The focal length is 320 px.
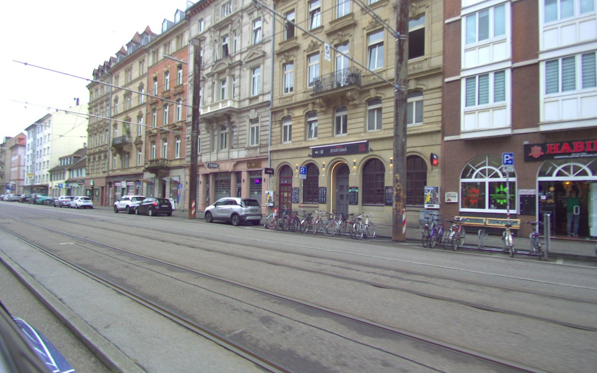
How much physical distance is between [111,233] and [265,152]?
12.7 m

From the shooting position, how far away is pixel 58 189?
187 ft

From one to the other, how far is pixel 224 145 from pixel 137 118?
1780cm

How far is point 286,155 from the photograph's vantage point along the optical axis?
21.6m

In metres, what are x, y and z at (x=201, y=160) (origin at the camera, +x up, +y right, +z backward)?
(2.30, -8.77, -28.52)

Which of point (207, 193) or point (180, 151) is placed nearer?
point (207, 193)

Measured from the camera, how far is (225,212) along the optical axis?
18178 mm

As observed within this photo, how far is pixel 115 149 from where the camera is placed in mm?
40230

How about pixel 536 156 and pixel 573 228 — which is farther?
pixel 573 228

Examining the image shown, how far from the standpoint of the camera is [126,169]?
39266mm

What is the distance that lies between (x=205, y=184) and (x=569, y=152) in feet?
80.8

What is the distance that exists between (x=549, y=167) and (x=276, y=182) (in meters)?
15.0

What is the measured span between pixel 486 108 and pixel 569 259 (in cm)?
658

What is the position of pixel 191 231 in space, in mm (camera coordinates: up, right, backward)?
(-1831, -4506, -13204)

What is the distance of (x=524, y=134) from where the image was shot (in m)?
13.1

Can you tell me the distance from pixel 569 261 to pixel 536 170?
17.0 ft

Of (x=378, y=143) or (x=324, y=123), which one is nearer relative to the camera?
(x=378, y=143)

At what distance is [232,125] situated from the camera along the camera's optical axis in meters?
25.2

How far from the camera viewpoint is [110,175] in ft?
141

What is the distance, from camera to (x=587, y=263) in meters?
8.55

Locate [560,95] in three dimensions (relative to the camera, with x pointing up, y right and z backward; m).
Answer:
(3.34, 9.87, -12.07)

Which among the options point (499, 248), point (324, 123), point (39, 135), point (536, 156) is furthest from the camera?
point (39, 135)

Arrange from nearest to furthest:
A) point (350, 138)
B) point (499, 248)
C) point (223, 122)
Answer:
1. point (499, 248)
2. point (350, 138)
3. point (223, 122)
